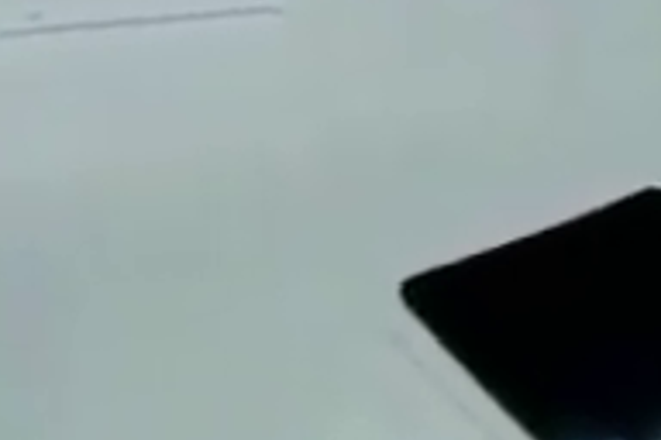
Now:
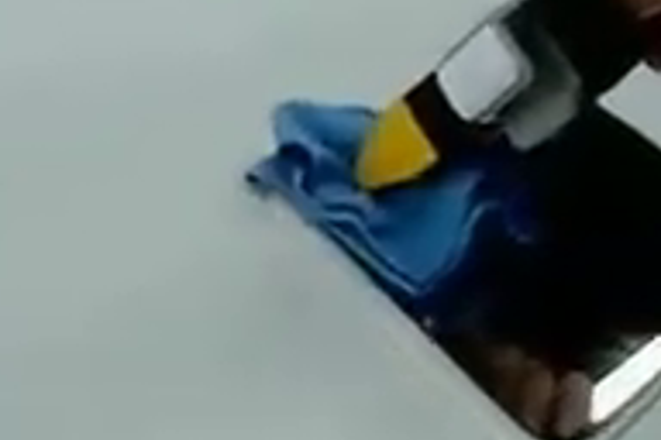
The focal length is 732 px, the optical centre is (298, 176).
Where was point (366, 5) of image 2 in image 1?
[450, 90]
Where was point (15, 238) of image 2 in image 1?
[123, 327]
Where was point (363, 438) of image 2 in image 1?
out of view
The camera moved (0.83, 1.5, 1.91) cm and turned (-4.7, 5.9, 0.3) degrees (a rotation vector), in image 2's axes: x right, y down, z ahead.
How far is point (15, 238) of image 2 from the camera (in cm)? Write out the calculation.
Same point in image 1: (123, 327)
Lens distortion: too large to triangulate
Depth by eye ≈ 27.3 cm
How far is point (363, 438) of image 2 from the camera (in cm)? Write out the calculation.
Same point in image 1: out of view, so can't triangulate
Depth by eye ≈ 22.8 cm
